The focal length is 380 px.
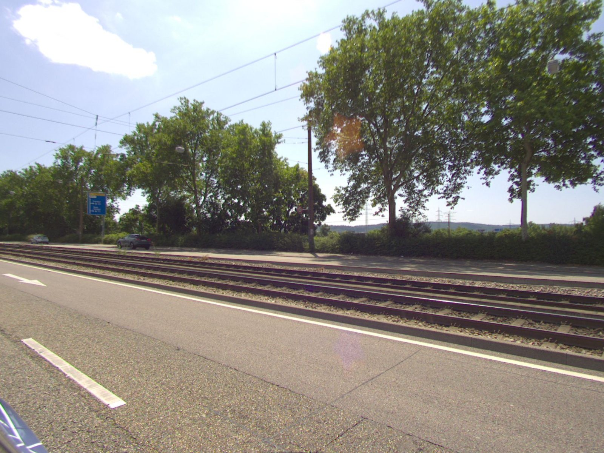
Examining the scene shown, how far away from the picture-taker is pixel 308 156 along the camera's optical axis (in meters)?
32.9

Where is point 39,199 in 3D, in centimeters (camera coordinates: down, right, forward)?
(-424, -4272, 6134)

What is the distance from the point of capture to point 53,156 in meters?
64.5

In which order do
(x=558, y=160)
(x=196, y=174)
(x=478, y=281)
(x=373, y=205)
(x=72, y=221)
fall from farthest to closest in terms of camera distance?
(x=72, y=221)
(x=196, y=174)
(x=373, y=205)
(x=558, y=160)
(x=478, y=281)

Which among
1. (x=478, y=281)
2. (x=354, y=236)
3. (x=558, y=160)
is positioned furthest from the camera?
(x=354, y=236)

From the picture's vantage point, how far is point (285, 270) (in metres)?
15.2

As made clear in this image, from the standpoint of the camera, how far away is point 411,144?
24695 mm

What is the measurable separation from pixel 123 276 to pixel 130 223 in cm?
5881

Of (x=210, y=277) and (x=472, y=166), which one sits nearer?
(x=210, y=277)

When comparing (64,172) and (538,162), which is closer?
(538,162)

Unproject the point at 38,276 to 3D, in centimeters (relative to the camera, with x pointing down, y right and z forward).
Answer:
(177, -950, 1362)

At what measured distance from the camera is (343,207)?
33087 mm

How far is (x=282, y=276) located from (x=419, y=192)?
20.9m

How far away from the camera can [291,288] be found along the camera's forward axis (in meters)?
10.8

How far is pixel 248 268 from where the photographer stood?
54.9 ft

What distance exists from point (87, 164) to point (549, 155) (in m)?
69.0

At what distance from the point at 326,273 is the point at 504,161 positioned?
15.1 meters

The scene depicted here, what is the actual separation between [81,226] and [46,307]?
218ft

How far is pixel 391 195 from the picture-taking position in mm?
28897

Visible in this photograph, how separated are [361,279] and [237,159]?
25120 millimetres

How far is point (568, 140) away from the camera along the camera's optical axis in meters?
22.1

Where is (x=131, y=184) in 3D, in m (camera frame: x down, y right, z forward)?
(-5.09, -21.28, 46.97)

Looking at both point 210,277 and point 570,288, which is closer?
point 570,288
